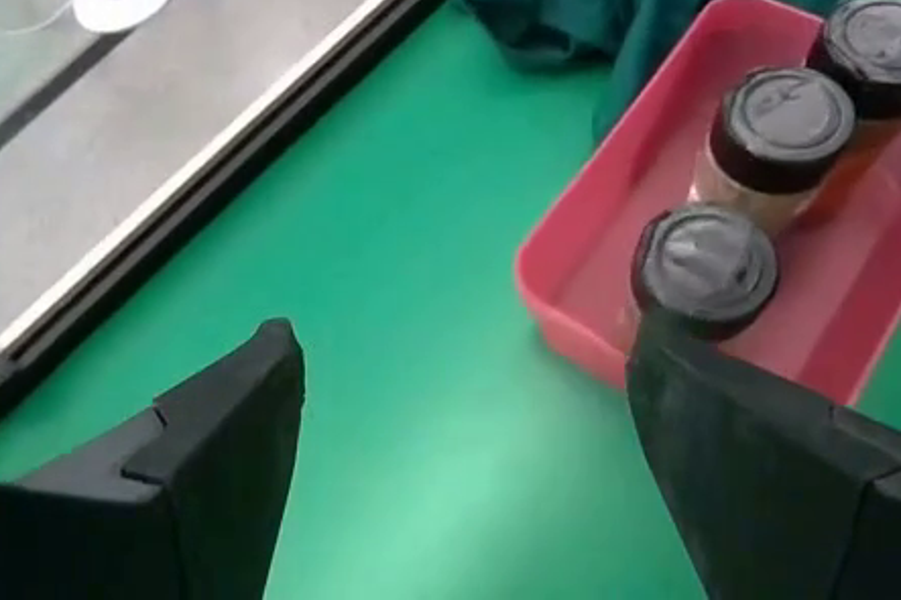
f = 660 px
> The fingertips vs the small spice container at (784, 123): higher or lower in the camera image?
lower
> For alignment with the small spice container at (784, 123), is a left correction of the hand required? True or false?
false
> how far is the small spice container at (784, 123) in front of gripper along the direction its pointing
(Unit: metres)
0.133 metres
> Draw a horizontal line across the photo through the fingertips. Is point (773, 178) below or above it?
above
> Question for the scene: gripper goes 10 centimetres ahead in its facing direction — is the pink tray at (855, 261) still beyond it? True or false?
true
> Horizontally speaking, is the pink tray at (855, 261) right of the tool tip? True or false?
true
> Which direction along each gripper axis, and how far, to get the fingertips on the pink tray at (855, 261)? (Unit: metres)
0.201 metres right, 0.058 metres down and 0.188 metres forward
